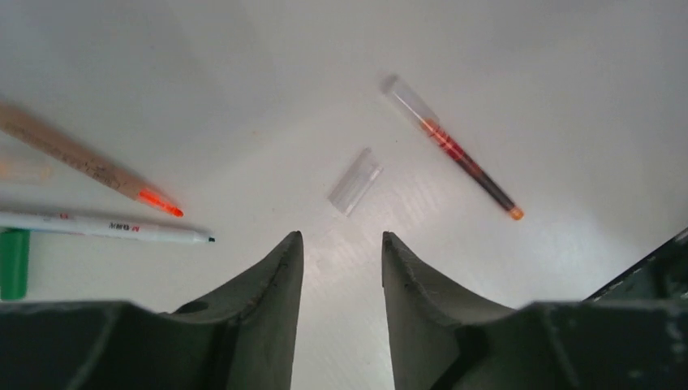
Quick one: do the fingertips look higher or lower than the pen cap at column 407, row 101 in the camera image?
lower
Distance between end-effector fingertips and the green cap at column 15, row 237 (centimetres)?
18.0 cm
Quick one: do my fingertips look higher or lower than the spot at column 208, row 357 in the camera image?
higher
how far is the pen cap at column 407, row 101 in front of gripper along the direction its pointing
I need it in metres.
0.111 m
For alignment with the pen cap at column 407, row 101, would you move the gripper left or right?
right
